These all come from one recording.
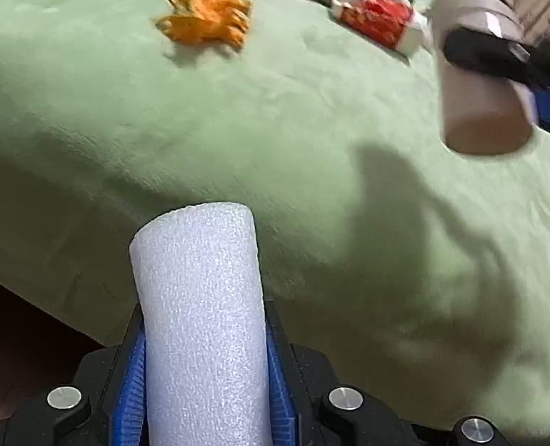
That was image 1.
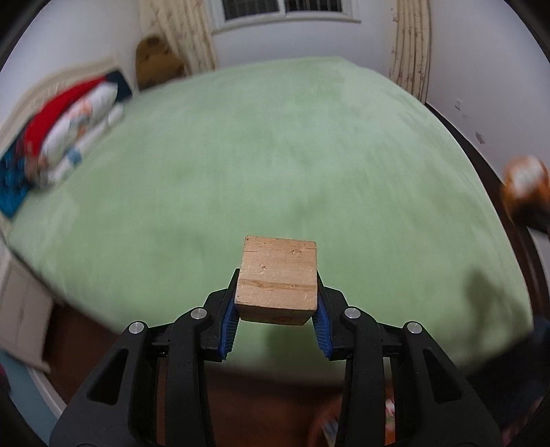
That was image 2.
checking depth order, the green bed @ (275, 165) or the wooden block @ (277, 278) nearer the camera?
the wooden block
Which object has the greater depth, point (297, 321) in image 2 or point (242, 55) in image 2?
point (242, 55) in image 2
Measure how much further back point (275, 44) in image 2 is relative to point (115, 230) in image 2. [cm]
~130.2 centimetres
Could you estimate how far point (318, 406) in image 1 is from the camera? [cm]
~8.0 centimetres
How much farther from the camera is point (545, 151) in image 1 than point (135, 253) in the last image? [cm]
19.9 centimetres
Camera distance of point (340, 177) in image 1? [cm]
~24.0 centimetres
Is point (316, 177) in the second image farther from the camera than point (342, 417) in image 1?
yep
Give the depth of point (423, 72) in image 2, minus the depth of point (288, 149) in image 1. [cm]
109.8 centimetres
